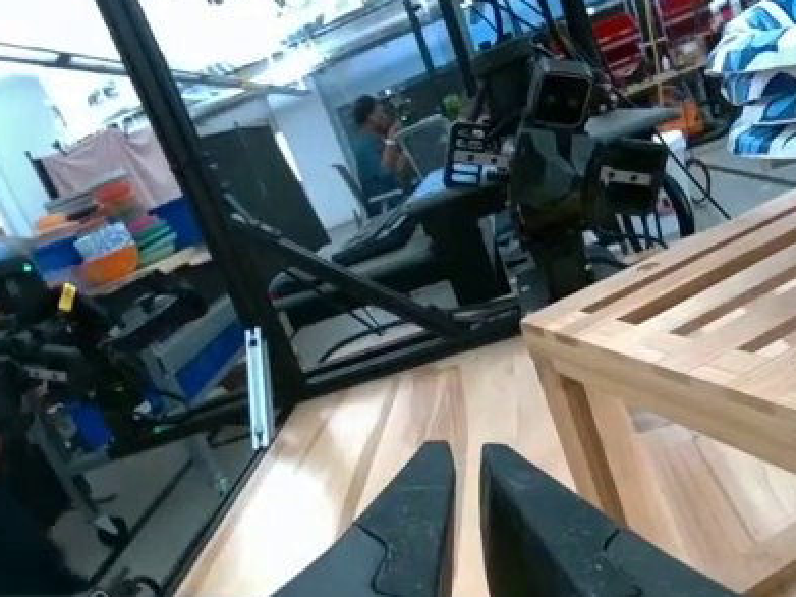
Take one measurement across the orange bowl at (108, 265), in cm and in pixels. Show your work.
Actual span ≈ 23.0 cm
Edge pixels: (85, 277), (138, 256)
Apparent span = √((138 - 85)² + (277 - 256)²) = 57 px
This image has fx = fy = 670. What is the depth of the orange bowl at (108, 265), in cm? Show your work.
Distance from the camera = focal length × actual span / apparent span = 670 × 23.0 / 57 = 270.4 cm
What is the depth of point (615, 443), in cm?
26.4
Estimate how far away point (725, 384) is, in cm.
16.4
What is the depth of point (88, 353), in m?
0.879
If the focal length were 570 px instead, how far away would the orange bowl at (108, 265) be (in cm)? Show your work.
Distance from the camera = focal length × actual span / apparent span = 570 × 23.0 / 57 = 230.0 cm
